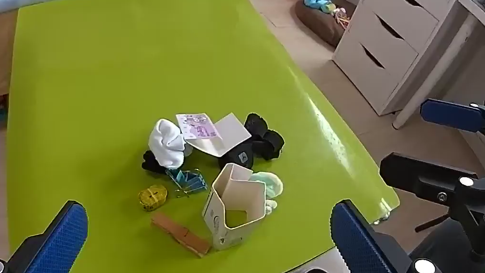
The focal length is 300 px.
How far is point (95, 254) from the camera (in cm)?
24.3
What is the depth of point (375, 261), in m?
0.072
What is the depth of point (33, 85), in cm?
36.3
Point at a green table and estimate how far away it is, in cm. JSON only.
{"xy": [134, 49], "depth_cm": 44.2}
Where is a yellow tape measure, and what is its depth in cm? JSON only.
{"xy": [152, 198], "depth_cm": 27.9}
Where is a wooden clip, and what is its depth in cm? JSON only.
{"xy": [181, 234], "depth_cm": 26.1}
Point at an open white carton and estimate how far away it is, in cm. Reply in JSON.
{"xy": [235, 207], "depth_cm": 27.6}
